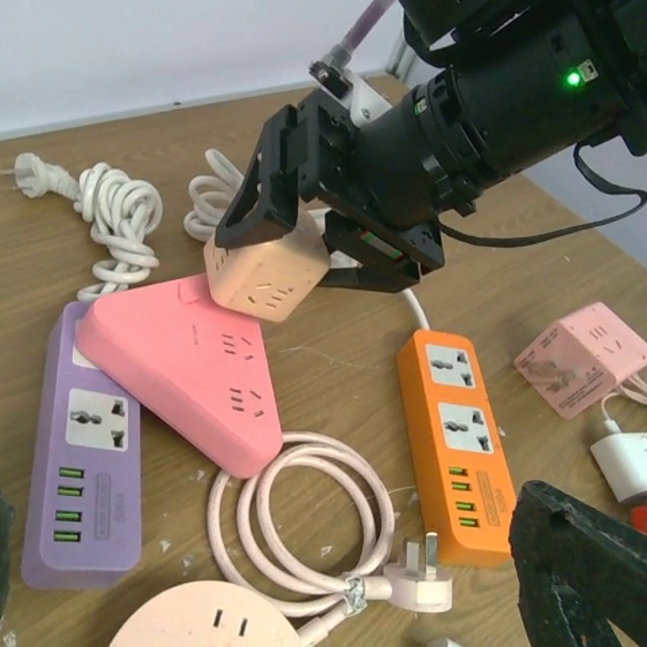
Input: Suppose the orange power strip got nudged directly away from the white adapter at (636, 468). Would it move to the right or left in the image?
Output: left
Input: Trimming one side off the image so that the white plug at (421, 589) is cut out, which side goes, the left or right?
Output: right
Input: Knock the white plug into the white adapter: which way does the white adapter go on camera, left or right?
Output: right
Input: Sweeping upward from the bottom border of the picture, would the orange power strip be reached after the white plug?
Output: yes
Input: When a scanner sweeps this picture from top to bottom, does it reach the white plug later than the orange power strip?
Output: yes
